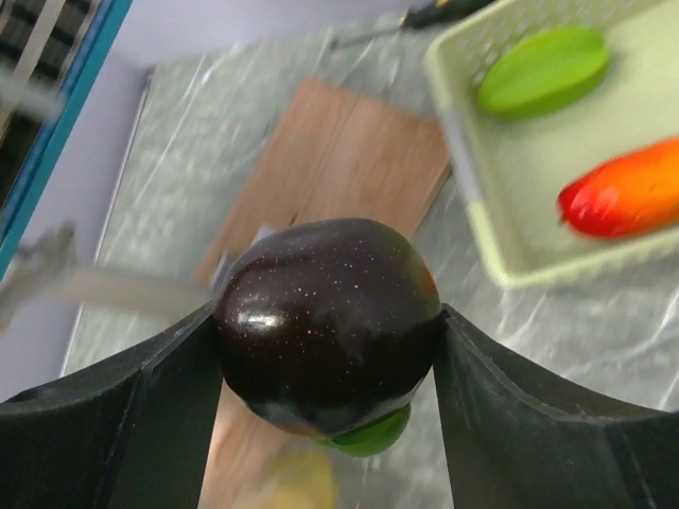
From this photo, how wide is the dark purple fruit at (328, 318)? About 60 mm, judging by the image.
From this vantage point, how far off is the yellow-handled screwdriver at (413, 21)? Estimated at 463 mm.
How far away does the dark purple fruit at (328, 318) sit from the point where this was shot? It's about 108 mm away.
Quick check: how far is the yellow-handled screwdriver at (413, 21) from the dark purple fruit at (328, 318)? Around 440 mm, point to point.
